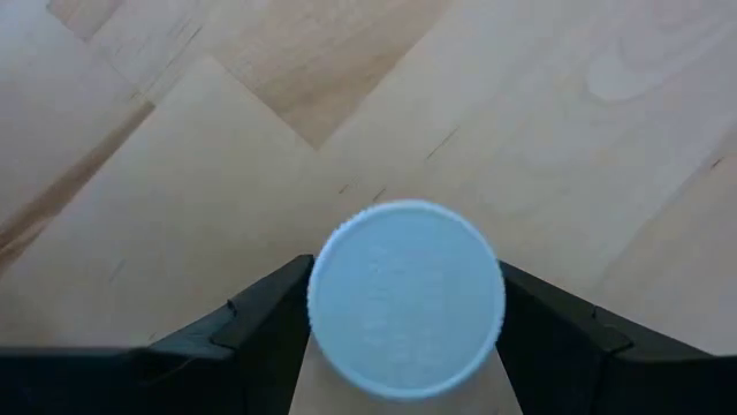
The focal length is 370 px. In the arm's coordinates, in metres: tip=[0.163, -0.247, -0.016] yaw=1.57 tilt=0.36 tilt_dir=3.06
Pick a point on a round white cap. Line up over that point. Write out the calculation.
Round white cap: at (405, 302)
Spot straight below the gripper: (405, 275)
Gap right in the picture ≈ -0.004 m
Gap up in the picture ≈ 0.001 m
Picture right, in the arm's axes = (cos(yaw), sin(yaw)) = (cos(1.57), sin(1.57)) = (0.001, 1.000)
Picture up, in the arm's axes = (-sin(yaw), cos(yaw)) = (-1.000, 0.001)
Move = gap right × picture right + gap up × picture up = -0.004 × (0.001, 1.000) + 0.001 × (-1.000, 0.001) = (-0.001, -0.004) m
Goal = tip + move = (0.163, -0.247) + (-0.001, -0.004) = (0.162, -0.251) m
Length of the move = √((-0.001)² + (-0.004)²) = 0.004 m
Lined up already (within 0.02 m)? 0.004 < 0.02, so yes
